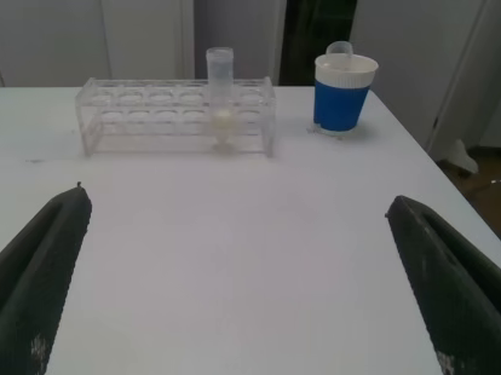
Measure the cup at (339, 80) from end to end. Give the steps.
Real span ≈ 10.5 cm
Opposite edges: (321, 130), (351, 50)
Span in pixels = √((351 − 321)² + (130 − 50)²) = 85 px
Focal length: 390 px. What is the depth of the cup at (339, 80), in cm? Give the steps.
Depth = focal length × real span ÷ span in pixels = 390 × 10.5 ÷ 85 = 48.2 cm
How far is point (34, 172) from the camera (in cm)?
47.1
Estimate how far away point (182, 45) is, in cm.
107.1
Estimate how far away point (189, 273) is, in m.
0.34
